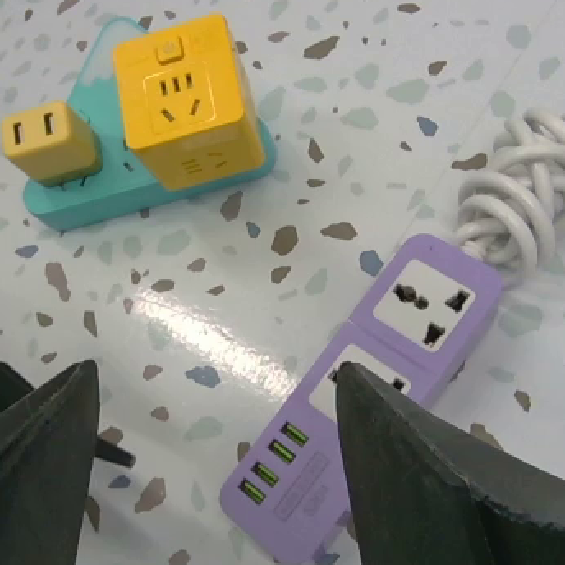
Query: To wedge a folded napkin into the gap between the purple power strip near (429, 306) and the yellow cube socket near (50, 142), which side of the yellow cube socket should it go against, from the camera's view: left or right?
Result: right
Query: Someone meant to say 'the left one' of the purple power strip and the yellow cube socket, as the camera sees them, but said 'the right one' by mistake. Which did they intend, the yellow cube socket or the purple power strip?
Result: the yellow cube socket
Query: If a scanner read this picture from top to bottom, which of the yellow cube socket or the purple power strip would get scanned last?
Result: the purple power strip
